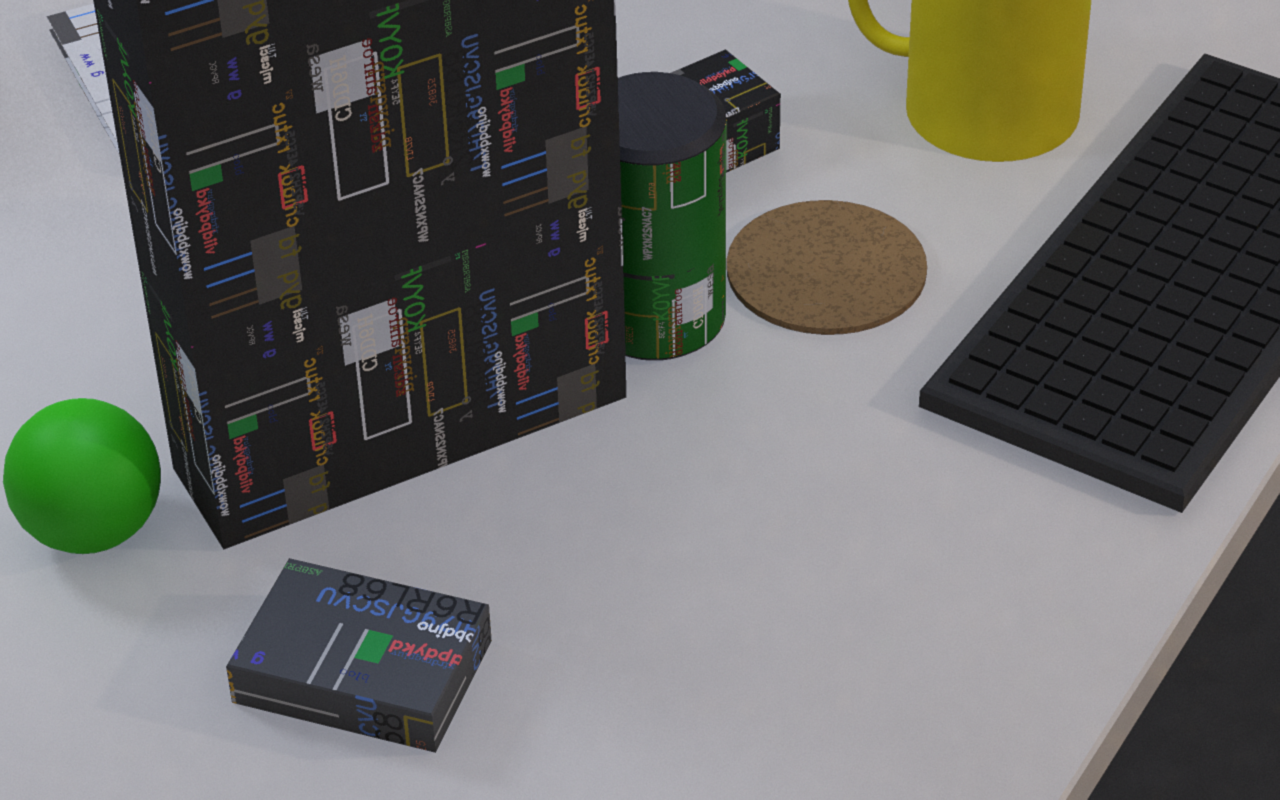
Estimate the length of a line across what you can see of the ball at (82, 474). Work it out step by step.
Actual size ≈ 6.6 cm
Edge pixels: (82, 398), (82, 553)
Size in the image = 553 - 398 = 155 px
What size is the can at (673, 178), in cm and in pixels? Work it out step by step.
Actual size ≈ 13.1 cm
Edge pixels: (671, 73), (678, 356)
Size in the image = sqrt((678 - 671)^2 + (356 - 73)^2) = 283 px
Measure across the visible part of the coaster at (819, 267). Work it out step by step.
Actual size ≈ 9.4 cm
Edge pixels: (727, 267), (926, 267)
Size in the image = 926 - 727 = 199 px
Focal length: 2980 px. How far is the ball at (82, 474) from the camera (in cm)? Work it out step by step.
Distance = focal length * actual size / size in the image = 2980 * 6.6 / 155 = 126.9 cm
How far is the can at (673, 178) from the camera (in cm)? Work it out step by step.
Distance = focal length * actual size / size in the image = 2980 * 13.1 / 283 = 137.9 cm
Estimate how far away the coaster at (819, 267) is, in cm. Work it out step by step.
Distance = focal length * actual size / size in the image = 2980 * 9.4 / 199 = 140.8 cm
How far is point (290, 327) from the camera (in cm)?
123.0
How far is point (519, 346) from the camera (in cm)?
130.3
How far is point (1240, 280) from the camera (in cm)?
138.8
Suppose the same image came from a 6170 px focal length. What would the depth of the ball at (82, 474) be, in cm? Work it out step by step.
Distance = focal length * actual size / size in the image = 6170 * 6.6 / 155 = 262.7 cm
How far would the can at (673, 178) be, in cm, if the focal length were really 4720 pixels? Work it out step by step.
Distance = focal length * actual size / size in the image = 4720 * 13.1 / 283 = 218.5 cm
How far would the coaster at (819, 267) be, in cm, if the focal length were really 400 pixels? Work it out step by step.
Distance = focal length * actual size / size in the image = 400 * 9.4 / 199 = 18.9 cm
